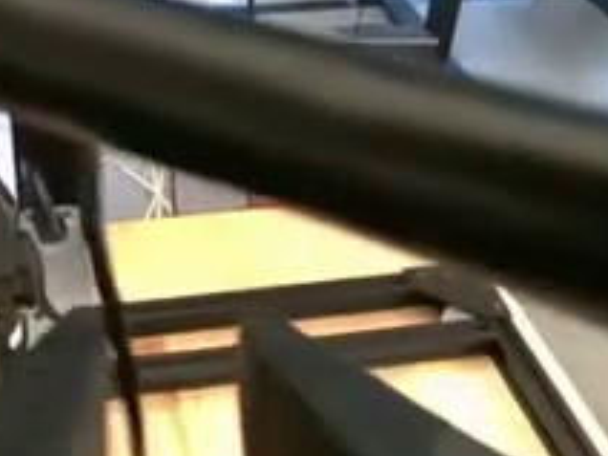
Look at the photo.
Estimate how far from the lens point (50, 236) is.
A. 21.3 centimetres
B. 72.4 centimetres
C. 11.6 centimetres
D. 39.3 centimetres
B
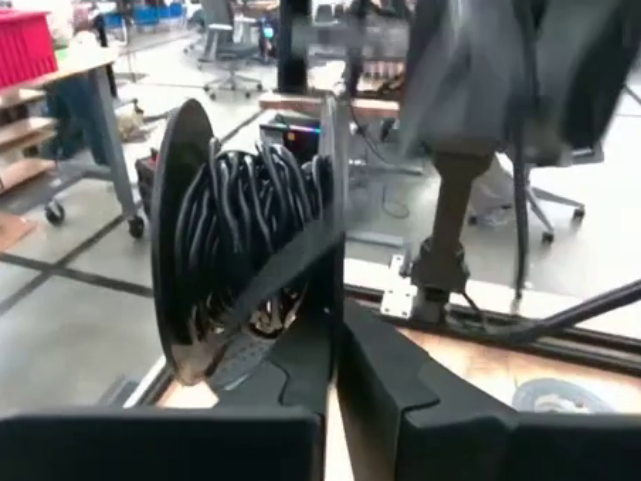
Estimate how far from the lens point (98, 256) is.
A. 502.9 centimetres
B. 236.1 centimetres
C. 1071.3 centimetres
B
